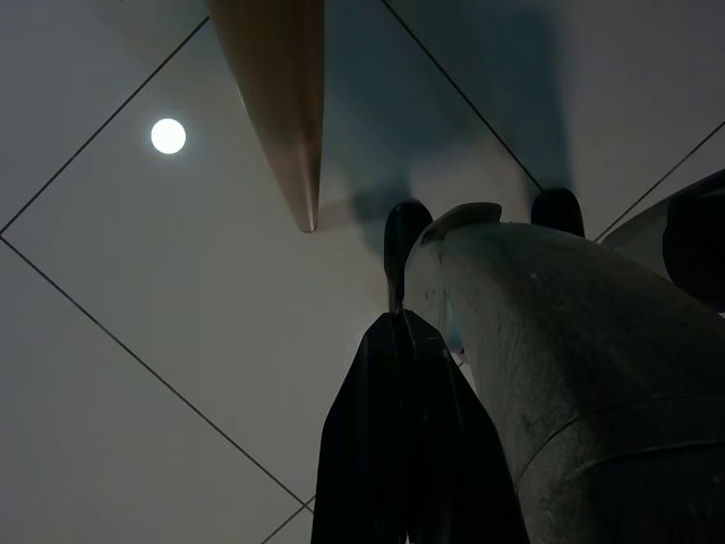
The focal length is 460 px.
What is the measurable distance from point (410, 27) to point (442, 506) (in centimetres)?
59.8

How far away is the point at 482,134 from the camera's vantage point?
1.966 feet

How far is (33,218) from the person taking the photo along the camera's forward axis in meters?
0.607

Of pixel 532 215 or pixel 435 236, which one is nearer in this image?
pixel 435 236

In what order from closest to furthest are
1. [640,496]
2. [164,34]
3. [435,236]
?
[640,496], [435,236], [164,34]

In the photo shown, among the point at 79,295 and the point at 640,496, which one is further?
the point at 79,295

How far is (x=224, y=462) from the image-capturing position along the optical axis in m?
0.694

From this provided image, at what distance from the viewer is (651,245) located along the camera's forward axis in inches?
15.04

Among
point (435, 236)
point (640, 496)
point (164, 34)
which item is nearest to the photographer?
point (640, 496)

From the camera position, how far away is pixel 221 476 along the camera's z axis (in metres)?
0.700

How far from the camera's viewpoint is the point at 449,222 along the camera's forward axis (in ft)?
1.006

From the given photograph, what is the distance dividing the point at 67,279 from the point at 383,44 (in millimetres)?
522

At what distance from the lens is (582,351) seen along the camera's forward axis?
0.119 metres

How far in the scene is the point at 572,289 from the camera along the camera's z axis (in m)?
0.142

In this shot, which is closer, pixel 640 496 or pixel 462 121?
pixel 640 496

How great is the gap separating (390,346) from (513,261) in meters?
0.100

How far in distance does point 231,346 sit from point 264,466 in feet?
0.650

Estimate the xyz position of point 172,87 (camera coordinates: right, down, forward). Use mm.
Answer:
(-243, -228, 572)

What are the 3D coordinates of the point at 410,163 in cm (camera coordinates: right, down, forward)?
(5.6, -14.0, 60.3)

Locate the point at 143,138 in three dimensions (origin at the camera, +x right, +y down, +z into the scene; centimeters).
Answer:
(-28.6, -16.9, 58.6)

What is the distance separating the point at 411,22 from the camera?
56.0cm

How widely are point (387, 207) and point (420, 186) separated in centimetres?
5.2

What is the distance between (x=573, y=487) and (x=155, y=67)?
63.1 centimetres
